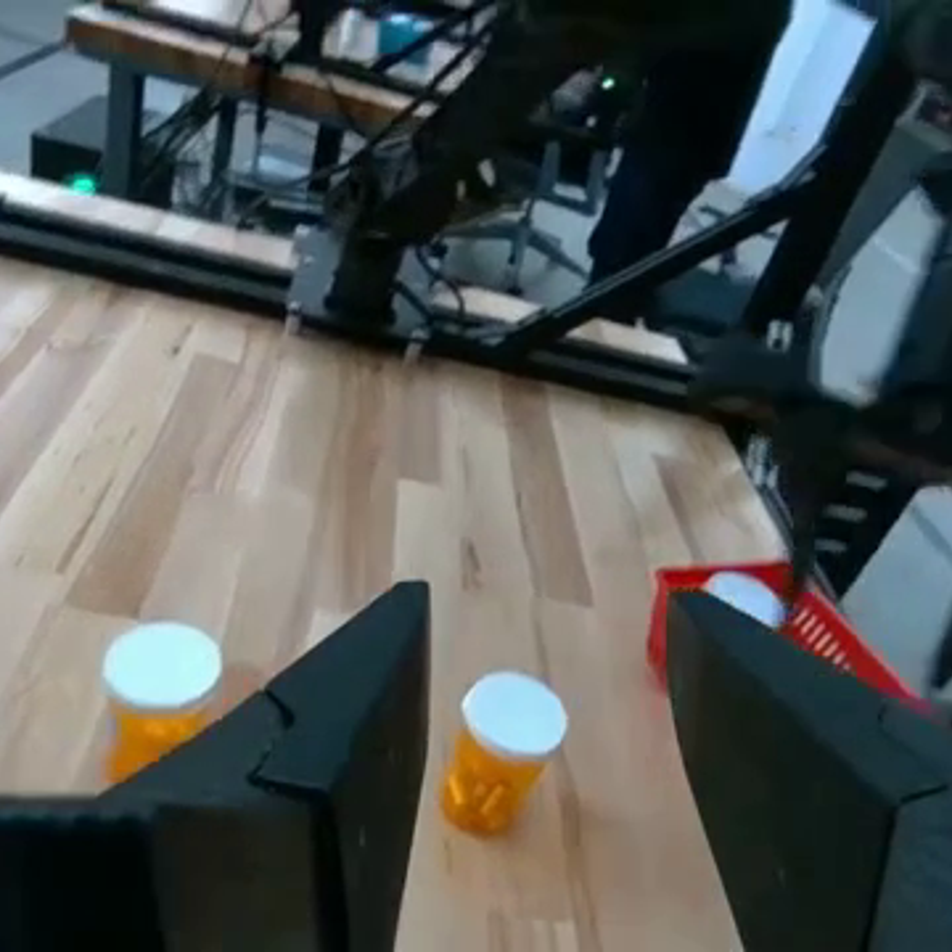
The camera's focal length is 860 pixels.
<question>fingers to the round white cap at <514, 710> how far
Report lengths in inches. Use a full sentence.</question>
<answer>Distance from the claw tips to the round white cap at <514, 710> is estimated at 10.9 inches.</answer>
